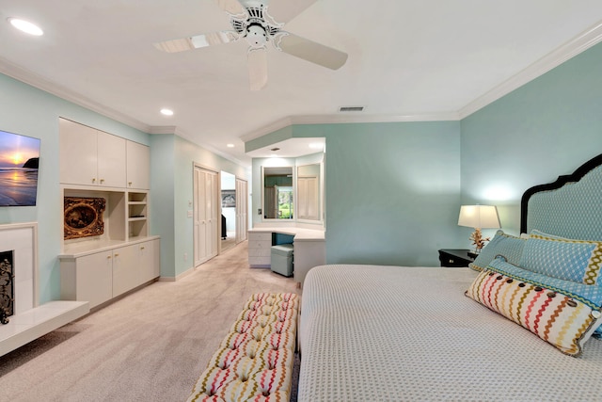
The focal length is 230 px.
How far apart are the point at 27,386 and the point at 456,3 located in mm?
3959

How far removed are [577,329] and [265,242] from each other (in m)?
3.97

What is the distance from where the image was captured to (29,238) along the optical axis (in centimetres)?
224

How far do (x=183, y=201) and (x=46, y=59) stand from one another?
2.49 m

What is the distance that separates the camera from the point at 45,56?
1.96 metres

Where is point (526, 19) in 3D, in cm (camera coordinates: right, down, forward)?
(156, -126, 159)

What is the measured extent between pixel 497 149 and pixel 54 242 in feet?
16.5

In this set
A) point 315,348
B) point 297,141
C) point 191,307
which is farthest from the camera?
point 297,141

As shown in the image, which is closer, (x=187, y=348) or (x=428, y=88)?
(x=187, y=348)

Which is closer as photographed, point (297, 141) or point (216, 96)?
point (216, 96)

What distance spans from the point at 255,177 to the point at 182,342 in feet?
11.1

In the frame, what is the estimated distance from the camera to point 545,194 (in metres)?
2.01

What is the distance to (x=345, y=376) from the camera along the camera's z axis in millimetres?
858

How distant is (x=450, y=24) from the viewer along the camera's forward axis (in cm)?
163

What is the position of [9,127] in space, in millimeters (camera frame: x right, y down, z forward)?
(-2688, -677, 2117)

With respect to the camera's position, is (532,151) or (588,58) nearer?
(588,58)

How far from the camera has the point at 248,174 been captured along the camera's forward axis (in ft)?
26.7

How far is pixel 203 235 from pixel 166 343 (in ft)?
9.64

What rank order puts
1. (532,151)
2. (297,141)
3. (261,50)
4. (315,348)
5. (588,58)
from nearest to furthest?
(315,348)
(261,50)
(588,58)
(532,151)
(297,141)

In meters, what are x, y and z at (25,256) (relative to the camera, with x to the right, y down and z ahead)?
(-2.66, 0.54, 2.22)

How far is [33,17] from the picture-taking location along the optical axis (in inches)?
60.2

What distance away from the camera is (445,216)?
3.29 meters

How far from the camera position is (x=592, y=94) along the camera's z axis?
5.74 feet
